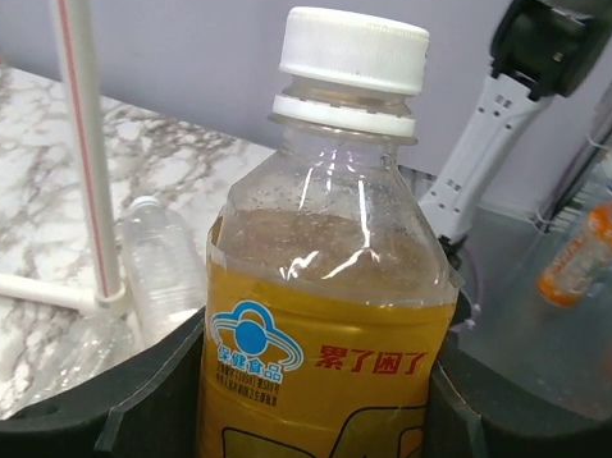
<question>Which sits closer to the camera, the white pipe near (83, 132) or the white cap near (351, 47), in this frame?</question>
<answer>The white cap is the nearer one.</answer>
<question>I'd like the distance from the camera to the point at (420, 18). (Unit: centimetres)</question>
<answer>Its depth is about 76.6 centimetres.</answer>
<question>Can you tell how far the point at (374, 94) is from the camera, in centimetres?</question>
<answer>Close to 9.7 centimetres.</answer>
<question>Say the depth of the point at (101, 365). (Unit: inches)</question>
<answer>The point at (101, 365) sits about 21.8 inches away.</answer>
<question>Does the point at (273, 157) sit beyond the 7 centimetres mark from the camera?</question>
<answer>Yes</answer>
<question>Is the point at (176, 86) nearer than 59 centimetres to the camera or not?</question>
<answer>No</answer>
